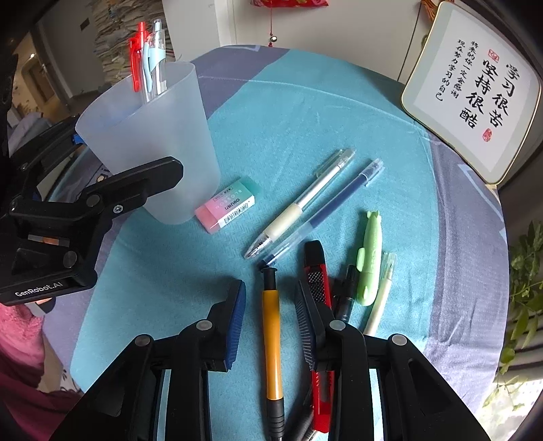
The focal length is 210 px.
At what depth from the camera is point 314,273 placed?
0.12 meters

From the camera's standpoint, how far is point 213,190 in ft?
0.48

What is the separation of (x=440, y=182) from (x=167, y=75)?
0.26m

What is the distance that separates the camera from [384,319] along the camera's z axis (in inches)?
4.55

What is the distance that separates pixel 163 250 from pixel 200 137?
0.271 feet

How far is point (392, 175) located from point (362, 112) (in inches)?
3.94

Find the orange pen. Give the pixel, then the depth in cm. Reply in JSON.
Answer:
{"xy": [272, 343], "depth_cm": 10.7}

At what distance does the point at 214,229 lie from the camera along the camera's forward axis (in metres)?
0.14

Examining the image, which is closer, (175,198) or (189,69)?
(189,69)

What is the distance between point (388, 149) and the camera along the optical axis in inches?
7.01

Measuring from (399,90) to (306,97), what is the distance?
0.639 feet

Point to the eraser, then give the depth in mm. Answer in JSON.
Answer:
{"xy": [225, 204], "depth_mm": 140}

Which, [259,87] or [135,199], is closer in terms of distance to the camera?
[135,199]

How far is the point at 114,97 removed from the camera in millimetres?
84

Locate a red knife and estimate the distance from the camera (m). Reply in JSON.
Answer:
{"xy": [317, 272], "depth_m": 0.121}

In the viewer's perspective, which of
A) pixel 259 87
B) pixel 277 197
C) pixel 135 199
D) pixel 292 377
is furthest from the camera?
pixel 259 87

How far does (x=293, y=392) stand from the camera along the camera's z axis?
99 mm

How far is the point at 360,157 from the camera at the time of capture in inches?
6.78

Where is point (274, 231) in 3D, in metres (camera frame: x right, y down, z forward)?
(0.003, 0.000, 0.135)

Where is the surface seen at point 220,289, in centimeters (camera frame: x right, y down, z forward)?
(-3.1, 3.6, 12.6)
